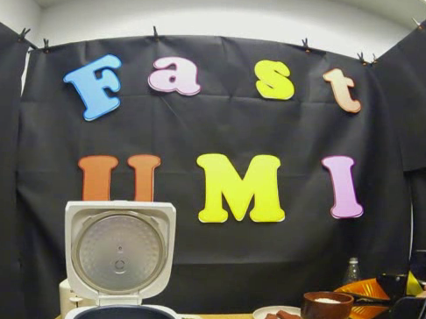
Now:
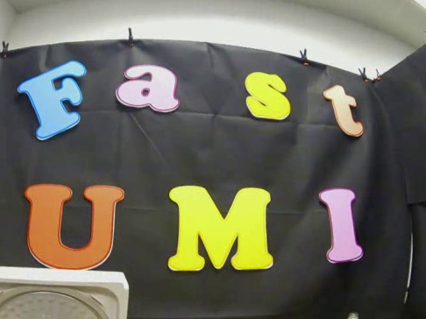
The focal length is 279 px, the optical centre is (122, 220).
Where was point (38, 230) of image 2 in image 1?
[90, 192]
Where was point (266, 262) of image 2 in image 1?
[279, 216]
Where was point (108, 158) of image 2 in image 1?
[144, 133]
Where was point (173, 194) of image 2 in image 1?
[200, 160]
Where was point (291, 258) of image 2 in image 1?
[300, 213]
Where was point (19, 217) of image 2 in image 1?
[74, 183]
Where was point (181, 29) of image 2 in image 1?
[197, 22]
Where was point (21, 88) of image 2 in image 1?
[67, 79]
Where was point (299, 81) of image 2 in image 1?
[301, 67]
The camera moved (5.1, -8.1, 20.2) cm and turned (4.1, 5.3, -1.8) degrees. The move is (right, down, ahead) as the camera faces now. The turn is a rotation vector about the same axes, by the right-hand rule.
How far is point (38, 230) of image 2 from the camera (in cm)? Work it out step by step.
In image 1: (90, 192)
Lens distortion: too large to triangulate
Depth by eye ≈ 85.2 cm
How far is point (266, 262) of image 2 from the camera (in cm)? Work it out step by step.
In image 1: (279, 216)
Lens distortion: too large to triangulate
Depth by eye ≈ 80.4 cm
